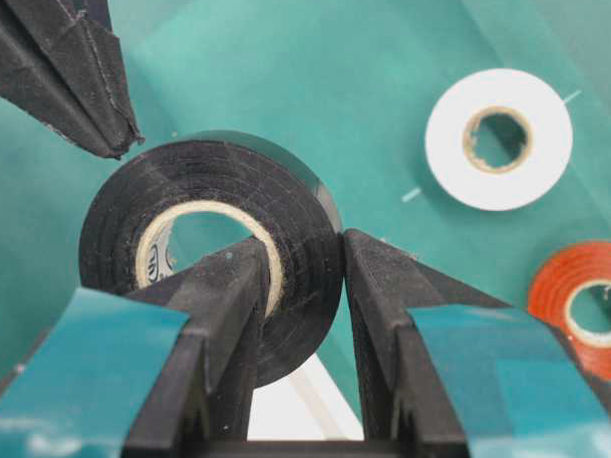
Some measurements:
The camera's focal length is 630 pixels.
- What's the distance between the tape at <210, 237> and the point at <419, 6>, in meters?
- 0.200 m
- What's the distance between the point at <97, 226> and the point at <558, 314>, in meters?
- 0.277 m
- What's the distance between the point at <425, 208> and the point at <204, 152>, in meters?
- 0.256 m
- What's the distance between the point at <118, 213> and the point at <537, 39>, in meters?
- 0.291 m
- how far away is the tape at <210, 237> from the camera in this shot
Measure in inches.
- 17.1 in
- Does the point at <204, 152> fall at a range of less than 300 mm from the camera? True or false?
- True
